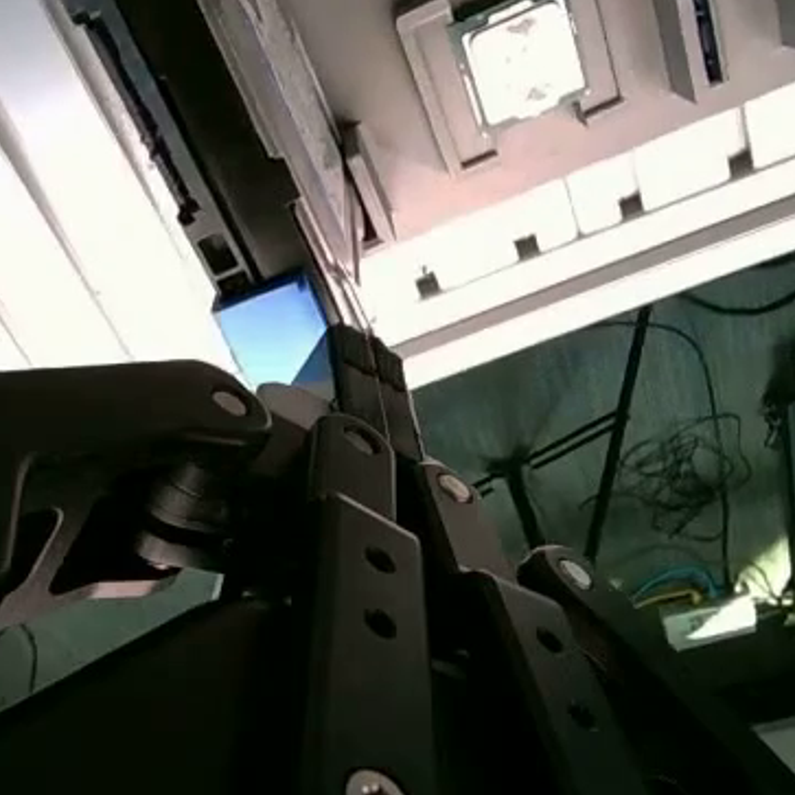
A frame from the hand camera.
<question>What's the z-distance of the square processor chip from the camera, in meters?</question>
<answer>0.28 m</answer>
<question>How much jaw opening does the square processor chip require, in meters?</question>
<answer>0.04 m</answer>
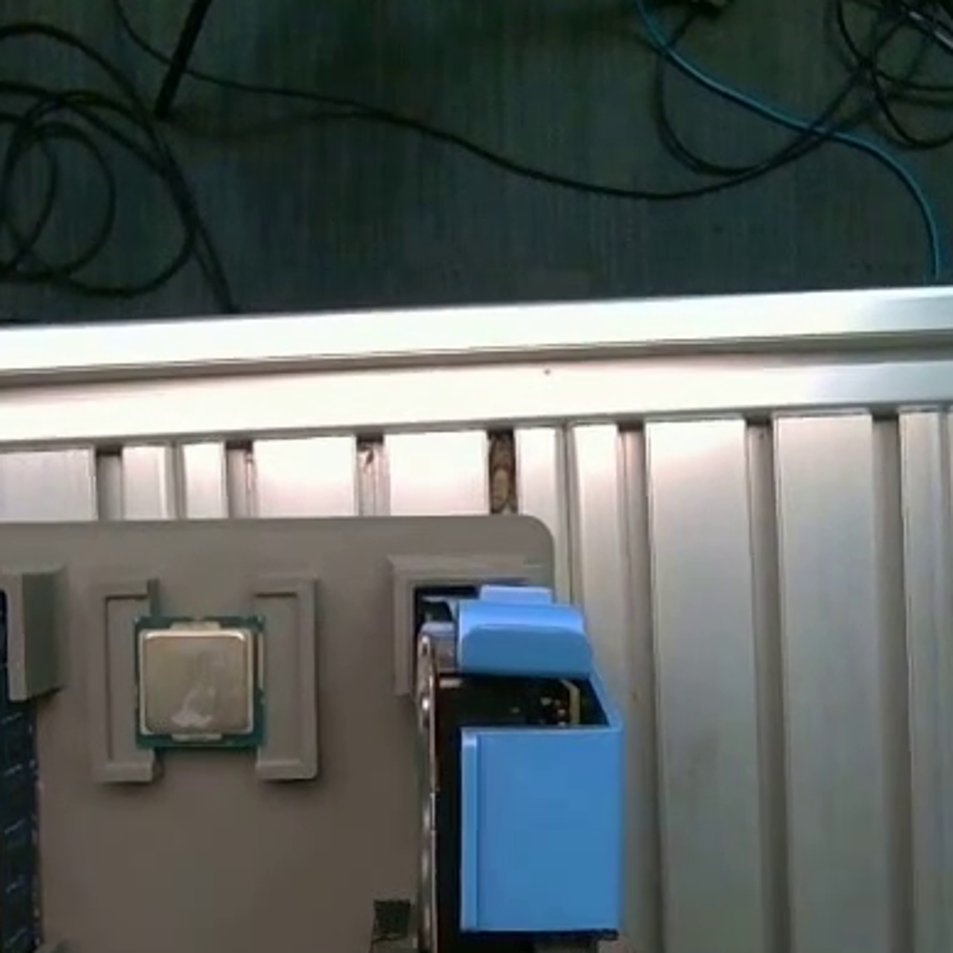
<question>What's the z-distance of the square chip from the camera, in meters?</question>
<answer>0.28 m</answer>
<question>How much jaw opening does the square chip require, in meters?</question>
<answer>0.04 m</answer>
